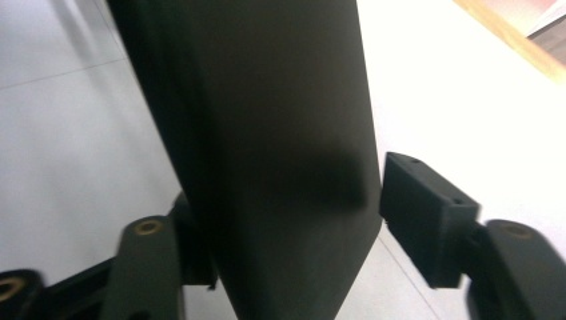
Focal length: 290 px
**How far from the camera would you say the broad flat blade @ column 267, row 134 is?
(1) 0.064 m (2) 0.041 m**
1

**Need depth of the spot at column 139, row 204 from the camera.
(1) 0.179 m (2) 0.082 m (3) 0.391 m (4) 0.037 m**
1

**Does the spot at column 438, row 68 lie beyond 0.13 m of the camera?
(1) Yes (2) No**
1

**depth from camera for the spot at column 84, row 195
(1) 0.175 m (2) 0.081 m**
1

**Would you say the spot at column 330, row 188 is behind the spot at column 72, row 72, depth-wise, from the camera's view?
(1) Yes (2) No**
2

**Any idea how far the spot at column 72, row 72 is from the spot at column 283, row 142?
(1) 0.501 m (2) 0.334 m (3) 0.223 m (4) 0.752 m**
3

